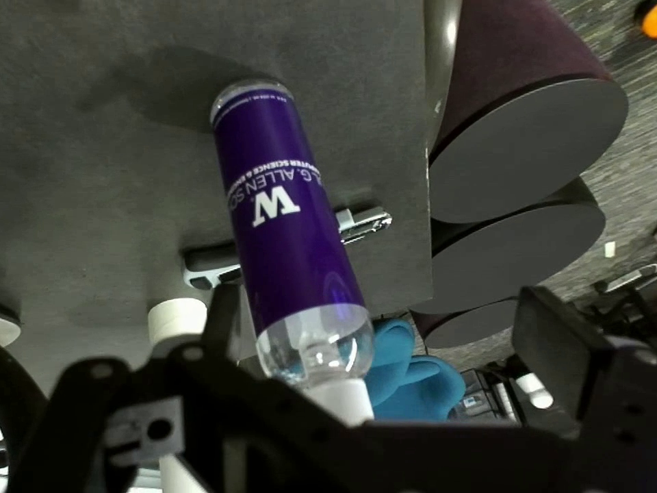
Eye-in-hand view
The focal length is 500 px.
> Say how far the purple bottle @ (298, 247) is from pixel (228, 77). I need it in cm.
~10.8 cm
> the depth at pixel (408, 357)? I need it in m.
~2.577 m
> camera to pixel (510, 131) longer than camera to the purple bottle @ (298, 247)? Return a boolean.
true
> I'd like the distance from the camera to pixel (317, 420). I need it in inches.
~3.4 in
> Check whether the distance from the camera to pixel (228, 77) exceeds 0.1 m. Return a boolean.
true
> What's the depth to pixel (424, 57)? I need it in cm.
~27.8 cm
